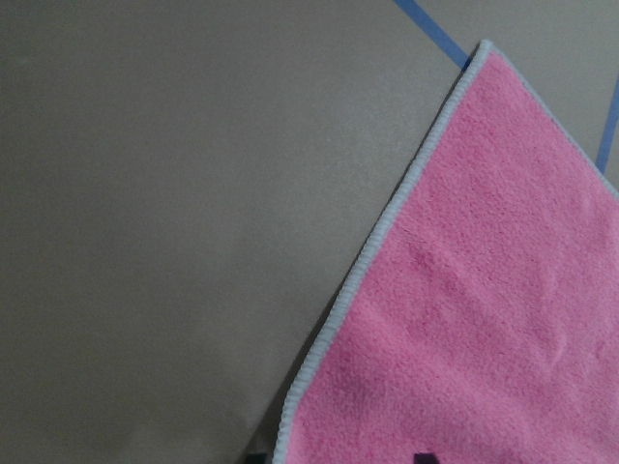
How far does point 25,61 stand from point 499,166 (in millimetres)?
212

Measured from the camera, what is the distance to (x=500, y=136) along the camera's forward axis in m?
0.24

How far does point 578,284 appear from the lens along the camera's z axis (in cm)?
25.0

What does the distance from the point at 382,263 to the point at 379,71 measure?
0.296 ft

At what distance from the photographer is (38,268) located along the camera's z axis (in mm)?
139

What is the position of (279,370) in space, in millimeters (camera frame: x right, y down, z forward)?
(-12, 52, 170)

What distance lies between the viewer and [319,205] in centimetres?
18.7

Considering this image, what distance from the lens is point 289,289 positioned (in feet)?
0.58

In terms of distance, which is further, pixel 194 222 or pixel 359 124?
pixel 359 124

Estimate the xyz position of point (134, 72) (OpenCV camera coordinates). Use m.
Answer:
(-0.062, -0.058, 0.159)

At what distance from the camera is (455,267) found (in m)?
0.21

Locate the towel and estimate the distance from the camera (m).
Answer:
(484, 318), 0.213 m

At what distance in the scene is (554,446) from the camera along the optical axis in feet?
0.72

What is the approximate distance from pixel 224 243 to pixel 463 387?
12.4cm

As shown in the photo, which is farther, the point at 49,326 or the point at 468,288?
the point at 468,288

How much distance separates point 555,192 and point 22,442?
0.27 meters

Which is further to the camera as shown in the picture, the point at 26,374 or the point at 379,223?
the point at 379,223

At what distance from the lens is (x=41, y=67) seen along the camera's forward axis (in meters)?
0.15
